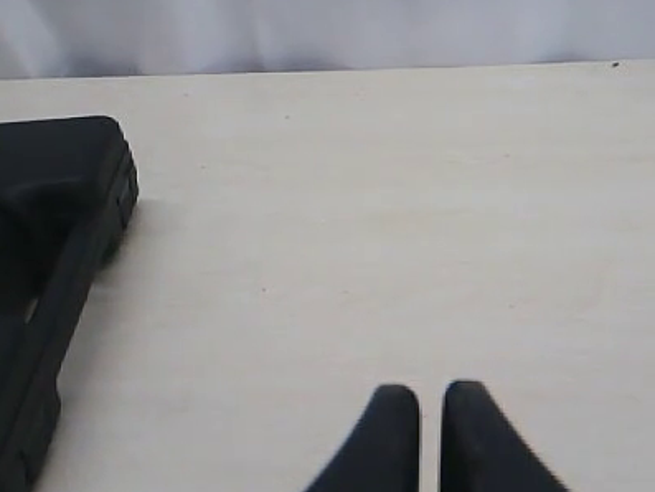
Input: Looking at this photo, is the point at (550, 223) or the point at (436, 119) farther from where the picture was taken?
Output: The point at (436, 119).
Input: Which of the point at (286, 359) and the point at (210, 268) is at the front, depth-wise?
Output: The point at (286, 359).
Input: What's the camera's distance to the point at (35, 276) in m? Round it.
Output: 0.45 m.
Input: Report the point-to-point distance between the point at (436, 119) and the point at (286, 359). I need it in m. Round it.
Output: 0.28 m.
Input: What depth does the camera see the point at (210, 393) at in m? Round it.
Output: 0.39 m.
